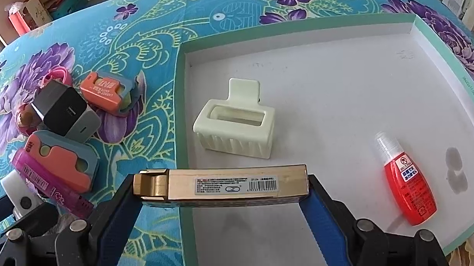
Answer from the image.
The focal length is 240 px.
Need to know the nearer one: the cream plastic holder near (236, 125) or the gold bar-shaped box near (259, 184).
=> the gold bar-shaped box
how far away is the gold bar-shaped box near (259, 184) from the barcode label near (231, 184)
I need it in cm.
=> approximately 1.2 centimetres
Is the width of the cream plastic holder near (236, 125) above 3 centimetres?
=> yes
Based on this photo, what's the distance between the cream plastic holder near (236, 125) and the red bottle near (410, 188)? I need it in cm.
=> approximately 12.9 centimetres
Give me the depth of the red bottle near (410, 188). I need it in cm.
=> approximately 11.4 centimetres
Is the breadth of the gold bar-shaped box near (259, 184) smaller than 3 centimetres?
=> yes
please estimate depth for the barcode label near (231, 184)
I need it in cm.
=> approximately 10.1 centimetres
